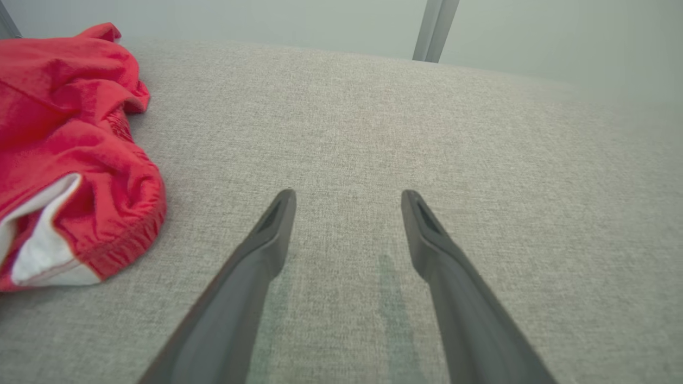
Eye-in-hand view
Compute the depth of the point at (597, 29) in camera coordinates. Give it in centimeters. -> Estimated at 56.2 centimeters.
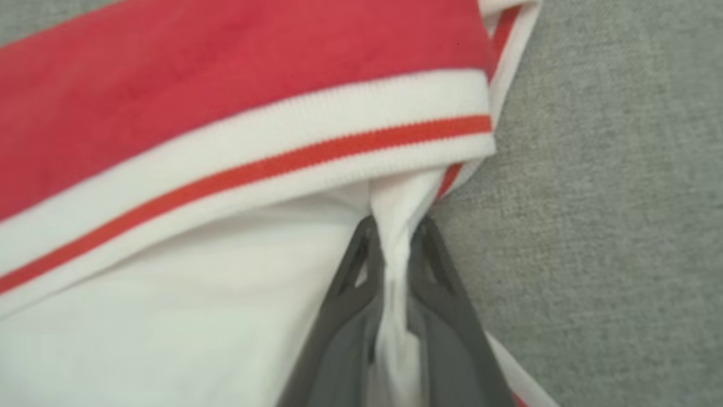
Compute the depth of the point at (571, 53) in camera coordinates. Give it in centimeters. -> Estimated at 9.9 centimeters.
